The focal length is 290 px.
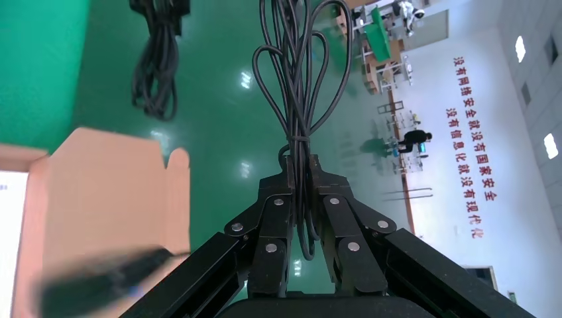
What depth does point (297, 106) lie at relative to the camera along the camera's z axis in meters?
0.143

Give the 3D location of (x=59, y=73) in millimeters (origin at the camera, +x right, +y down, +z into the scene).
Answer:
(-341, -136, 438)

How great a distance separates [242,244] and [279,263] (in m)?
0.019

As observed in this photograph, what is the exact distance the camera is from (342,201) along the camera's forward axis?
11.3 cm

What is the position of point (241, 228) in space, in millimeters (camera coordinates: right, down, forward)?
(-14, 23, 101)

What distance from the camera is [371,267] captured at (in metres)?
0.079

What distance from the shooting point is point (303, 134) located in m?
0.145

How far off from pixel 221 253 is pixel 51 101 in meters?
0.479

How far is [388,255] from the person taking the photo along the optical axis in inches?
3.69

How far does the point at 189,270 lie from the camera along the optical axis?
0.270 feet

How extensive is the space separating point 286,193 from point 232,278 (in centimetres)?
4.2

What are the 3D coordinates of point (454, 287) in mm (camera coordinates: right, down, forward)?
(44, 32, 73)

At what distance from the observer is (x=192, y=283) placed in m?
0.078

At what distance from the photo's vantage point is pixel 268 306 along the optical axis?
66mm

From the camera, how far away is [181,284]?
7.7 centimetres

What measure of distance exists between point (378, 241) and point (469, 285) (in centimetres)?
2.8
